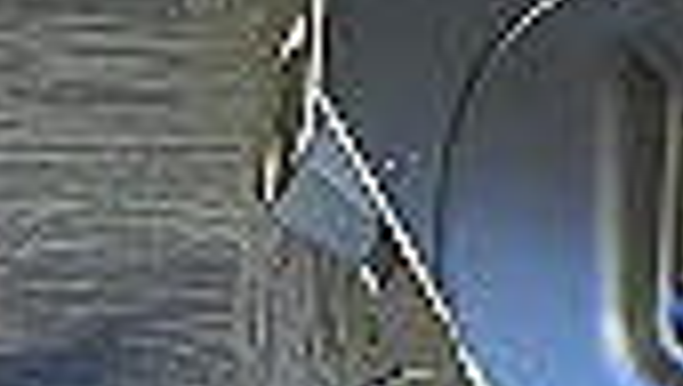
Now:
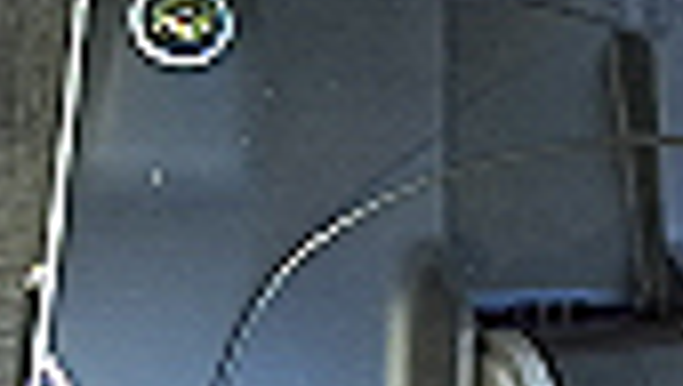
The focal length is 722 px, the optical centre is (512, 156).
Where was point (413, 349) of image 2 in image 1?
[621, 123]
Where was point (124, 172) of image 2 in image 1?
out of view
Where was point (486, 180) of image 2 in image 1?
out of view
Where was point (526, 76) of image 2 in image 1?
out of view
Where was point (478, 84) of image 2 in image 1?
out of view
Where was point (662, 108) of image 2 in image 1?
out of view
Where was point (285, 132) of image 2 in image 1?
out of view
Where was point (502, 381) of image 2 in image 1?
out of view
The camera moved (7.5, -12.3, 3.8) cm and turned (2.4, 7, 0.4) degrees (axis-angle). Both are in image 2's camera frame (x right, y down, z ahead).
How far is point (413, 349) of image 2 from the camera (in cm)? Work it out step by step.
Same point in image 1: (621, 123)
Lens distortion: small
With the camera's turn undone = (621, 123) rotated by (-2.4, -7, -0.4) degrees = (532, 153)
Disparity in y = 153 - 349 = -196 px
Pixels from centre = 153 - 156 = -3 px
Depth = (focal length * move down - pixels from centre * move ahead) / disparity = (722 * (-12.3) - (-3) * 3.8) / (-196) = (-8880.6 - (-11.4)) / (-196) = -8869.2 / (-196) = 45.3 cm
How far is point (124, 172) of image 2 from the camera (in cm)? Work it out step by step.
Same point in image 1: out of view, so can't triangulate
Depth by eye ≈ 39.9 cm
